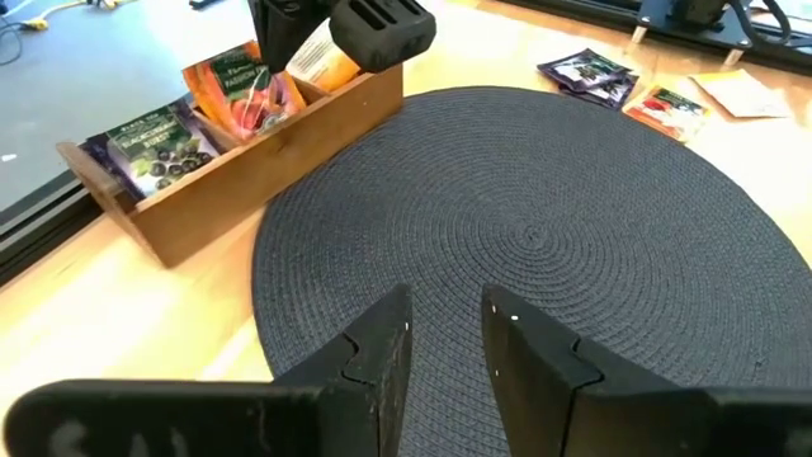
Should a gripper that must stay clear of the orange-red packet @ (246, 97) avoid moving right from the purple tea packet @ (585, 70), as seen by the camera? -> no
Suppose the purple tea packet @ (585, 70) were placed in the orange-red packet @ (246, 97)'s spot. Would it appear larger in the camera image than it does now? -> yes
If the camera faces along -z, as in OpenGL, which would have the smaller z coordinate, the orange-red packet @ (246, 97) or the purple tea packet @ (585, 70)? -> the purple tea packet
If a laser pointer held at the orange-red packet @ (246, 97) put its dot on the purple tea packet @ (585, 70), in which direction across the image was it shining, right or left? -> right
